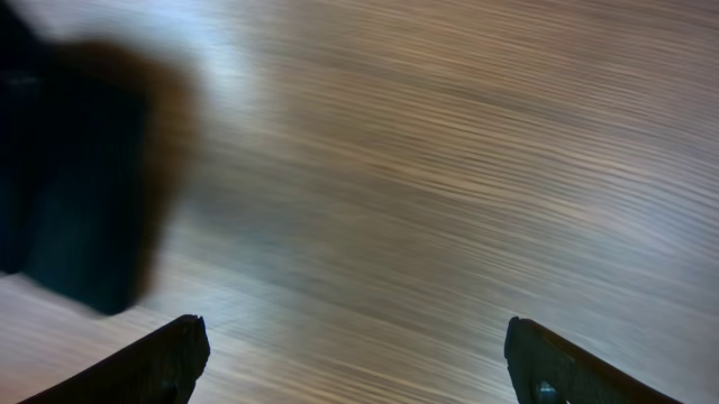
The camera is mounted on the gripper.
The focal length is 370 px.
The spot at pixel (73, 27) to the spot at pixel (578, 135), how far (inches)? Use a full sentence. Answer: The vector from the spot at pixel (73, 27) to the spot at pixel (578, 135) has a length of 11.6 inches.
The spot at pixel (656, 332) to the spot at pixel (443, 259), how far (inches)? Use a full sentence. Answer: The vector from the spot at pixel (656, 332) to the spot at pixel (443, 259) has a length of 4.8 inches.
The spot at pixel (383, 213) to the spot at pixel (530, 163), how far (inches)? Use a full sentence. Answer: The vector from the spot at pixel (383, 213) to the spot at pixel (530, 163) has a length of 3.3 inches.
